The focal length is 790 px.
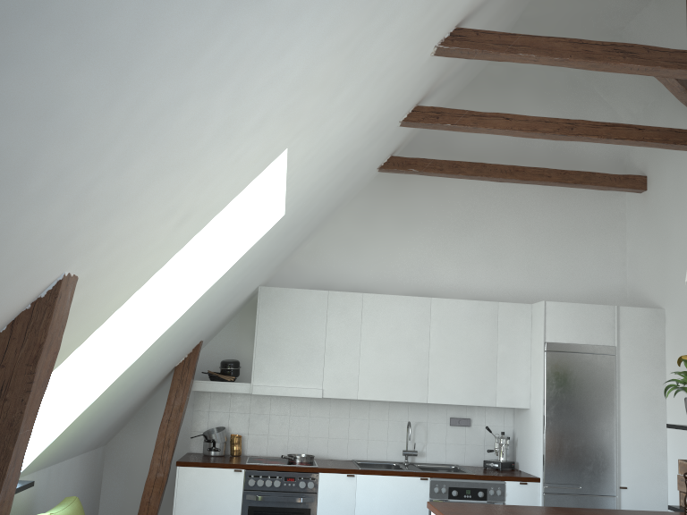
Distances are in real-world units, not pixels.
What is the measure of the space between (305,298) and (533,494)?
8.11 feet

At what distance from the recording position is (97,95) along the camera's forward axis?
1640mm

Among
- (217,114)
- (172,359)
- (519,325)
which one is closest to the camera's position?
(217,114)

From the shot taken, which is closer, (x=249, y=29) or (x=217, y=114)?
(x=249, y=29)

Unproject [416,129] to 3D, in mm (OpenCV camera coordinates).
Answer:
(661, -1165, 7149)

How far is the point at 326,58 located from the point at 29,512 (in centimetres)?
358

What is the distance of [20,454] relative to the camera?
2.36 metres

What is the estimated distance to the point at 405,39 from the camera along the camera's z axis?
12.1 feet

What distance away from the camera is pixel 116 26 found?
1480 millimetres

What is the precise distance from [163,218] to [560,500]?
15.9 feet

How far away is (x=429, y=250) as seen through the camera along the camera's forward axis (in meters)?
7.46

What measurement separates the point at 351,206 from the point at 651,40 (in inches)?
118

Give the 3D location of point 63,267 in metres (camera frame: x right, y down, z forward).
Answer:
(-0.82, 0.03, 2.33)

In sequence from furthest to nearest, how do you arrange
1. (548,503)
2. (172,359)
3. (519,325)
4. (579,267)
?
(579,267)
(519,325)
(548,503)
(172,359)

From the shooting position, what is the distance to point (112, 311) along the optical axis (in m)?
3.25

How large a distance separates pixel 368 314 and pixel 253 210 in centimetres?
231

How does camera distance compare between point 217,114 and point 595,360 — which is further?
point 595,360

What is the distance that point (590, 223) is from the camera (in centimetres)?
763

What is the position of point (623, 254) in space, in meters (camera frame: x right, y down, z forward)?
(2.71, -0.03, 7.61)

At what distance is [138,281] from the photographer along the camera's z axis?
126 inches

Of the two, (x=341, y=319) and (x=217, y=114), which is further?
(x=341, y=319)

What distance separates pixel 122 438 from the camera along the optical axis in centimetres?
698

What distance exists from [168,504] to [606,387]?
3859 millimetres
